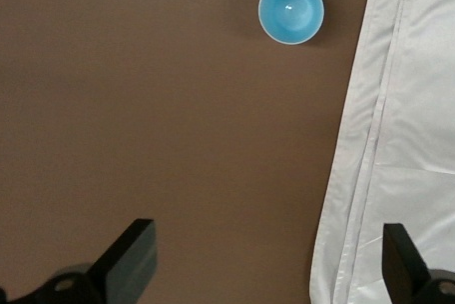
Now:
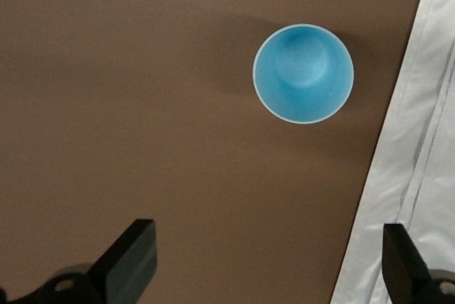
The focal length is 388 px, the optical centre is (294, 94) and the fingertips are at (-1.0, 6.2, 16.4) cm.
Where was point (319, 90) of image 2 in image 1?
[303, 24]
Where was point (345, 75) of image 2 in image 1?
[319, 11]
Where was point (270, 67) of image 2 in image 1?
[271, 9]
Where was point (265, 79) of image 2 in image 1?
[267, 16]
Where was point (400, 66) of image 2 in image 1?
[364, 12]
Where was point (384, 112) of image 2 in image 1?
[355, 46]
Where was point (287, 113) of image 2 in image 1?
[282, 38]
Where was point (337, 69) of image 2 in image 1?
[314, 7]
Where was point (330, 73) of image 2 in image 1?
[310, 12]
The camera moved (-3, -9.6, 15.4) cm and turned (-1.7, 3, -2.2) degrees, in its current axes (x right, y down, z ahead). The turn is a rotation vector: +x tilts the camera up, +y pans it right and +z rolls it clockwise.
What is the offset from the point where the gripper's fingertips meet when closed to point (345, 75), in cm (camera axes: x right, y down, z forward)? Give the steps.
Same point in image 1: (319, 11)
Lens distortion: small
Corrected for the turn = (319, 11) rotated by (1.7, -3, 2.2) degrees = (302, 0)
Parallax in y = 0 − 75 = -75 px
Pixels from centre = 0 − 94 = -94 px
Depth = (focal length × move down − pixels from centre × move ahead) / parallax = (388 × (-9.6) − (-94) × 15.4) / (-75) = (-3724.8 − (-1447.6)) / (-75) = -2277.2 / (-75) = 30.4 cm
Right of the camera = (x − centre x) × depth / focal length = (345 − 294) × 30.4 / 388 = 4.0 cm
Down from the camera = (y − centre y) × depth / focal length = (75 − 94) × 30.4 / 388 = -1.5 cm
From the fingertips = (right, down, depth) − fingertips = (4.0, -1.5, 30.4) − (-1.0, 6.2, 16.4) = (5.0, -7.7, 14.0) cm
Between the fingers? no
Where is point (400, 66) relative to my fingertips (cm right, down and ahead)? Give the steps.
Same point in image 1: (364, 12)
Lens distortion: small
Corrected for the turn = (364, 12) rotated by (1.7, -3, 2.2) degrees = (347, 3)
Parallax in y = 3 − 66 = -63 px
Pixels from centre = 3 − 94 = -91 px
Depth = (focal length × move down − pixels from centre × move ahead) / parallax = (388 × (-9.6) − (-91) × 15.4) / (-63) = (-3724.8 − (-1401.4)) / (-63) = -2323.4 / (-63) = 36.9 cm
Right of the camera = (x − centre x) × depth / focal length = (400 − 294) × 36.9 / 388 = 10.1 cm
Down from the camera = (y − centre y) × depth / focal length = (66 − 94) × 36.9 / 388 = -2.7 cm
From the fingertips = (right, down, depth) − fingertips = (10.1, -2.7, 36.9) − (-1.0, 6.2, 16.4) = (11.1, -8.9, 20.5) cm
Between the fingers? no
